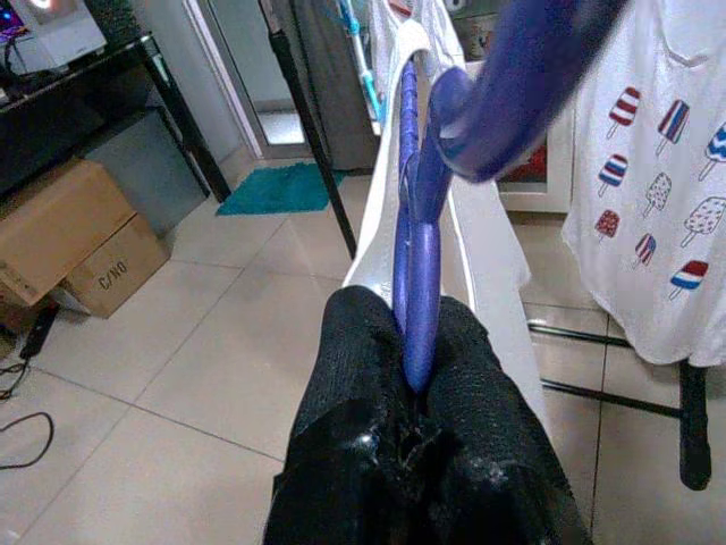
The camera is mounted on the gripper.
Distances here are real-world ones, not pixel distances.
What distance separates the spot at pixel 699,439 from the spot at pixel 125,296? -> It's about 154.3 cm.
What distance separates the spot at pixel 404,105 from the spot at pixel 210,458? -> It's about 101.0 cm.
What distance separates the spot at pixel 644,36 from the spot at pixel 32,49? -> It's about 149.0 cm.
